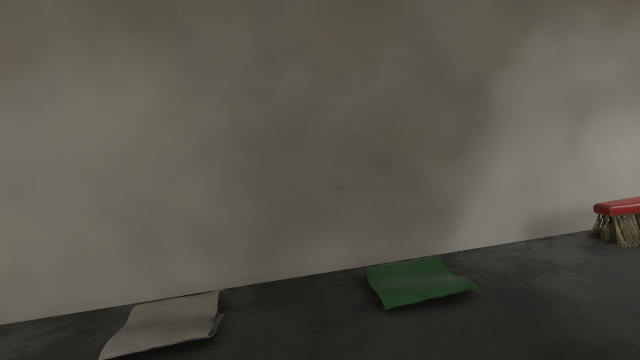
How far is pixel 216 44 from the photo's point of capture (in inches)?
18.72

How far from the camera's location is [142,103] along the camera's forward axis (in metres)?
0.471

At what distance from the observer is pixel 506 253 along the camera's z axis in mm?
459

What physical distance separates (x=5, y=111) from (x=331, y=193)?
0.508m

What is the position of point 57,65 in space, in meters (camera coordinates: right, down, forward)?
(-0.392, -0.171, 0.452)

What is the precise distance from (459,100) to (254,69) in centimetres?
35.5

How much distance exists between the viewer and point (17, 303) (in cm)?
47.5

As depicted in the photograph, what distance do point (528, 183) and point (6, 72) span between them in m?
0.873

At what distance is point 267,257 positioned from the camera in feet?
1.693

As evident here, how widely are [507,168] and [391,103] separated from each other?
9.83 inches

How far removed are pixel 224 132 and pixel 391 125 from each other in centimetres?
28.0

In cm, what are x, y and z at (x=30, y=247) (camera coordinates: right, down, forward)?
(-45.0, 10.5, 47.0)

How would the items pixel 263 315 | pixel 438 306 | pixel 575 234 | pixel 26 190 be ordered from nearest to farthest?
pixel 438 306, pixel 263 315, pixel 26 190, pixel 575 234

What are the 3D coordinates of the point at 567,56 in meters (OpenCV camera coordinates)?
(0.449, -0.224, 0.548)

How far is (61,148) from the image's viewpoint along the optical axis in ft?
1.518

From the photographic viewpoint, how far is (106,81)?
0.462 m

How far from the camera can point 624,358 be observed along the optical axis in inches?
9.34

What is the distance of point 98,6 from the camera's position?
45.1cm

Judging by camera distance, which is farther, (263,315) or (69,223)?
(69,223)

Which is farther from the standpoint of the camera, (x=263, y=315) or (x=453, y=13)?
(x=453, y=13)

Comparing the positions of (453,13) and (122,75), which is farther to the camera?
(453,13)

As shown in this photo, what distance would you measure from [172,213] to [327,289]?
279 mm

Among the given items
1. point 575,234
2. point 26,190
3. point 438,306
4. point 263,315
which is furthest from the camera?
point 575,234
